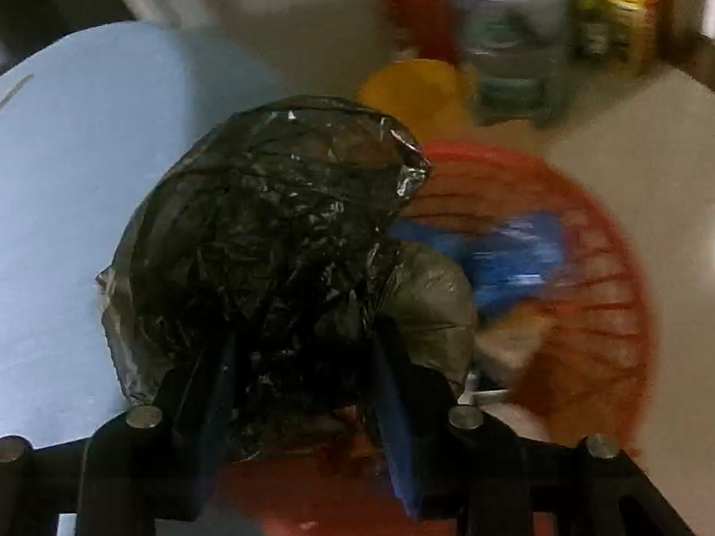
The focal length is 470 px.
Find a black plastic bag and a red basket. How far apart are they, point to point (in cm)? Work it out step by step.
Black plastic bag: pixel (262, 240), depth ≈ 11.8 cm
Red basket: pixel (588, 381), depth ≈ 21.2 cm
Difference in the image plane ≈ 19.4 cm
Depth difference = 21.2 - 11.8 = 9.4 cm
Straight-line distance = √(difference in the image plane² + depth difference²) = √(19.4² + 9.4²) = 21.6 cm
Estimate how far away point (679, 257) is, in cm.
63.8
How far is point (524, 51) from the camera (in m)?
0.783
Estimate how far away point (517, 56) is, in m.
0.796
